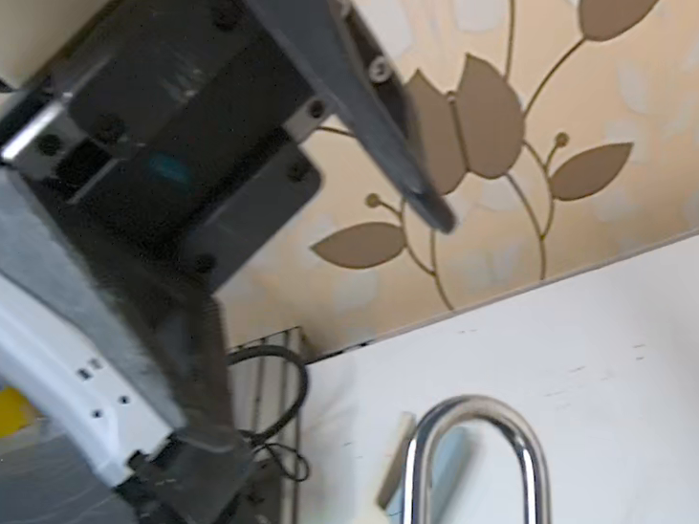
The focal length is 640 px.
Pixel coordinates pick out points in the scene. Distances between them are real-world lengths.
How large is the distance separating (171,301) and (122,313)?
3.3cm

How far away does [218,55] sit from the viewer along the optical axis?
180 millimetres

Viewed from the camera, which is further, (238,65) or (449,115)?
(449,115)

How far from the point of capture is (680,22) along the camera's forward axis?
680 millimetres

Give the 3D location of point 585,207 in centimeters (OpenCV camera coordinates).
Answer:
(30.4, -6.6, 77.9)

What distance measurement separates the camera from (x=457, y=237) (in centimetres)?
79.4

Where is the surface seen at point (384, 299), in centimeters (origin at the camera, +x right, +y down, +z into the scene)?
(5.4, 4.7, 83.2)

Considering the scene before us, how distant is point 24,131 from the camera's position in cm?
18.5

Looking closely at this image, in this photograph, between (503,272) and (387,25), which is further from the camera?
(503,272)

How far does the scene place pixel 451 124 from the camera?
28.79 inches

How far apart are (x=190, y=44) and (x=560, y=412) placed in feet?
1.644

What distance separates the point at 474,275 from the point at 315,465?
1.033 feet

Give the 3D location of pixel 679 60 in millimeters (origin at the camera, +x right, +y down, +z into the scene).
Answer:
(384, -219, 699)

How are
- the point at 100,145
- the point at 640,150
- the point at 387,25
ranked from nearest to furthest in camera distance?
the point at 100,145, the point at 387,25, the point at 640,150

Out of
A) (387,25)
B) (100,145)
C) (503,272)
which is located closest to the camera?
(100,145)

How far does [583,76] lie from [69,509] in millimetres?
695

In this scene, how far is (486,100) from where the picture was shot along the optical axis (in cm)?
72.0

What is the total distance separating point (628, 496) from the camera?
477 mm

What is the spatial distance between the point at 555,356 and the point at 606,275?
0.468ft

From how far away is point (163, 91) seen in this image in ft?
0.588

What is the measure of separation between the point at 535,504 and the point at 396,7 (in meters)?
0.604

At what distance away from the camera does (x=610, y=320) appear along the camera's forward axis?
651mm
